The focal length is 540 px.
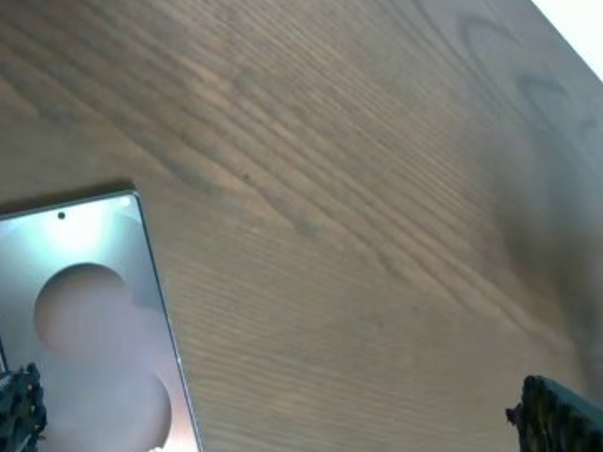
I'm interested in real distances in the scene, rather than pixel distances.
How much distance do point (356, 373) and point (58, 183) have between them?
0.224 meters

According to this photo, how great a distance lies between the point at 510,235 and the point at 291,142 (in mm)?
266

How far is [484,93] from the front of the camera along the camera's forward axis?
50.2 cm

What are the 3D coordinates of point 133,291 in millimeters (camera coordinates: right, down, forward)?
(-82, 32, 262)

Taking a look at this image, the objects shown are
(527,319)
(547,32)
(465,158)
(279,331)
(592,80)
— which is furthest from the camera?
(592,80)

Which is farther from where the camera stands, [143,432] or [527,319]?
[527,319]

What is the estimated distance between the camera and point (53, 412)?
0.773 feet

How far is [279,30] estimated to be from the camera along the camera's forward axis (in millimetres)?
349

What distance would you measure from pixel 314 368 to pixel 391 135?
0.182 meters

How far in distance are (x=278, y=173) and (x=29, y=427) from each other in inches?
10.15

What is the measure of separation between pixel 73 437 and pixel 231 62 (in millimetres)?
218

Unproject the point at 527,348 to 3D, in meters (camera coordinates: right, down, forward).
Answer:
(0.211, 0.114, 0.510)

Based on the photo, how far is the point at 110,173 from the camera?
0.884 feet

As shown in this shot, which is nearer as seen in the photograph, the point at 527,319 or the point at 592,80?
the point at 527,319

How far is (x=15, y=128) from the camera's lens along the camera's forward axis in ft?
0.798

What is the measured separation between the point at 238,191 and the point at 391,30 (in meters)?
0.200

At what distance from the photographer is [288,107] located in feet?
1.144

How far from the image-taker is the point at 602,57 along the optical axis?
64.7cm

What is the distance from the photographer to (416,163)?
1.403ft

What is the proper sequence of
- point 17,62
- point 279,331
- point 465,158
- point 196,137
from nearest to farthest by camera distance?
point 17,62
point 196,137
point 279,331
point 465,158

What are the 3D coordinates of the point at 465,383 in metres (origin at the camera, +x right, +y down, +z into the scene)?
(0.134, 0.128, 0.445)

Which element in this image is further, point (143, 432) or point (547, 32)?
point (547, 32)

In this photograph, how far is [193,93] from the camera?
0.305 meters
